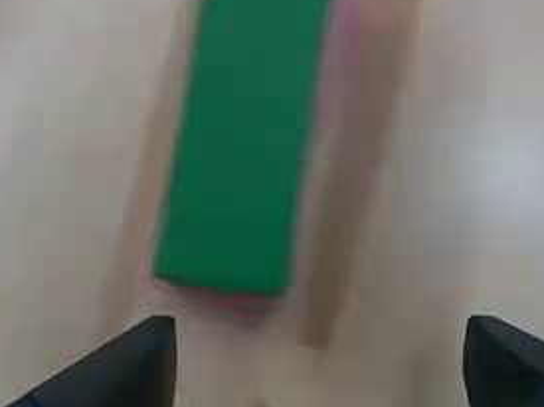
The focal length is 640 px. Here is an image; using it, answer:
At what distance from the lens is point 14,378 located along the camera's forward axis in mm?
133

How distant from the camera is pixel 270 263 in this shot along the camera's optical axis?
0.10 metres

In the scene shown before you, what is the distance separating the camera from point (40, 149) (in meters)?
0.14

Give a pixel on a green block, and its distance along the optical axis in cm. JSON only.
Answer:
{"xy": [248, 97], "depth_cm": 11.0}

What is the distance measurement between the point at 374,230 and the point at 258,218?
35 mm

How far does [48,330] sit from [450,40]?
0.10 meters

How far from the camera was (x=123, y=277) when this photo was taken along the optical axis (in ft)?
0.44

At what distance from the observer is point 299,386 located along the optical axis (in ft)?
0.42

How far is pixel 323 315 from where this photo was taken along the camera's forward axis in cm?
12.9

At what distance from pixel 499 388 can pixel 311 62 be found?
6.0 centimetres

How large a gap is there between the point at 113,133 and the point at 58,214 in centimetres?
2.1

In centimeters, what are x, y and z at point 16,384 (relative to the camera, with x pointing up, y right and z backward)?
(-3.8, -5.4, -13.3)

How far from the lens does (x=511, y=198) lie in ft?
0.43

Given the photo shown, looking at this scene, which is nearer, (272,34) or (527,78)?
(272,34)

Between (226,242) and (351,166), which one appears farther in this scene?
(351,166)

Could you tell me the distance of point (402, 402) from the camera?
0.408 feet

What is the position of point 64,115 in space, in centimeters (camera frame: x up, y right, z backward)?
(2.0, -4.6, -14.4)
